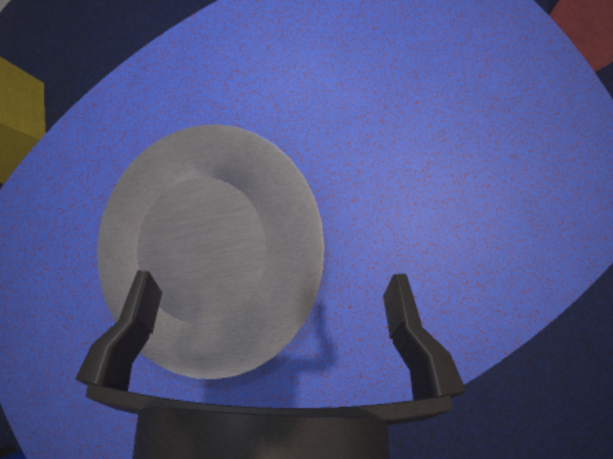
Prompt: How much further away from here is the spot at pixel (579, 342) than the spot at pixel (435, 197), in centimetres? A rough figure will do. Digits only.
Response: 49

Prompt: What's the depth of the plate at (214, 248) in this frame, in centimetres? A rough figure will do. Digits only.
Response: 30

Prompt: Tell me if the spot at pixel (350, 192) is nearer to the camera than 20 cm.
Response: No

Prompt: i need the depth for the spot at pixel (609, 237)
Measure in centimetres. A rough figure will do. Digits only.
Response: 24

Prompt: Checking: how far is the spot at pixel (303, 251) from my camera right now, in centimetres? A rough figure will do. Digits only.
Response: 27

